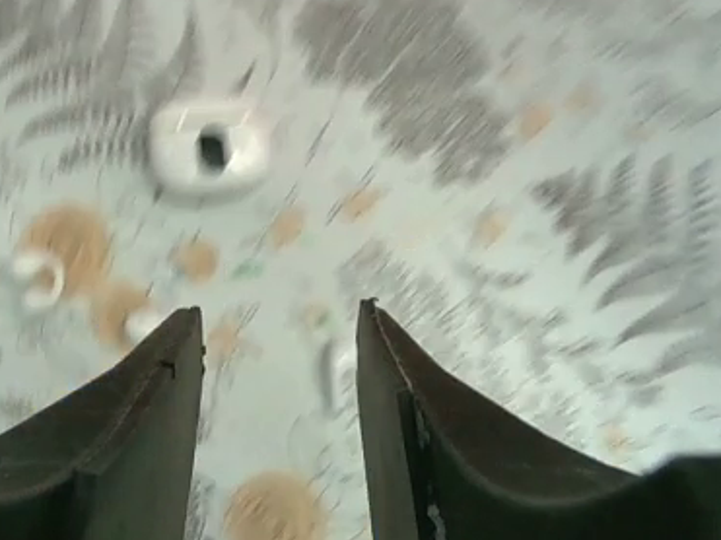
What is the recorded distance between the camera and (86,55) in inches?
13.30

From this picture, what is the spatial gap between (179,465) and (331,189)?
0.802ft

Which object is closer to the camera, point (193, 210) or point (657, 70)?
point (193, 210)

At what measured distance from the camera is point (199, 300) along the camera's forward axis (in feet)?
1.086

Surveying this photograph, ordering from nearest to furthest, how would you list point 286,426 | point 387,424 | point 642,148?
1. point 387,424
2. point 286,426
3. point 642,148

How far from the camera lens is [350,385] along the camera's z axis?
33.7 cm

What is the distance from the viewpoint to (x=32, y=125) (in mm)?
329

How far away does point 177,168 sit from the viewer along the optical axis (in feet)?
1.038

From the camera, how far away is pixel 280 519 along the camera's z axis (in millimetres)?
324

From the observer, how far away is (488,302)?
0.355m

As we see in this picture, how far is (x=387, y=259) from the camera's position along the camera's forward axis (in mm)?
349

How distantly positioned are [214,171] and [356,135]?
2.91 inches

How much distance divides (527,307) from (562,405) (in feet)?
0.149

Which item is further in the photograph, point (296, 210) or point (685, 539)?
point (296, 210)

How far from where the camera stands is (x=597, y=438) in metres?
0.354

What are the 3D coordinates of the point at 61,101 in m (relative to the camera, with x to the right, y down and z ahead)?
(-0.136, -0.076, 0.333)

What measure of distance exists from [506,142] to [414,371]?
0.276 meters

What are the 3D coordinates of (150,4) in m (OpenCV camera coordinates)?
(-0.099, -0.125, 0.347)

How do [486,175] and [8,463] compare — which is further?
[486,175]

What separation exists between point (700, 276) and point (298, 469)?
0.685 ft

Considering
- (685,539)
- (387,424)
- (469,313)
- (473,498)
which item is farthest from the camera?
(469,313)

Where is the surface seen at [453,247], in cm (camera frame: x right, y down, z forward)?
(4.2, -1.1, 35.6)

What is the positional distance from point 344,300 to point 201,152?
0.298ft
